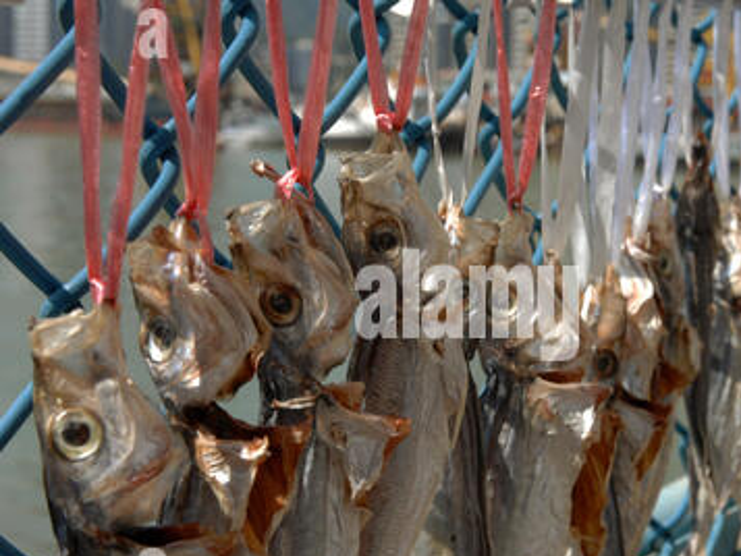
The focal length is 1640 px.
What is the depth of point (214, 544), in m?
0.46
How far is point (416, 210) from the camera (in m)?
0.51
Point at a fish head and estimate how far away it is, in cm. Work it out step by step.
Position in the image: (98, 428)
Opposite edges: (63, 316), (131, 527)
Size in the image = √((131 - 63)² + (527 - 316)²) = 222 px
Physical size ≈ 6.0 cm
Depth = focal length × physical size / size in the image = 1640 × 6.0 / 222 = 44.3 cm
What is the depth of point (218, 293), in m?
0.46
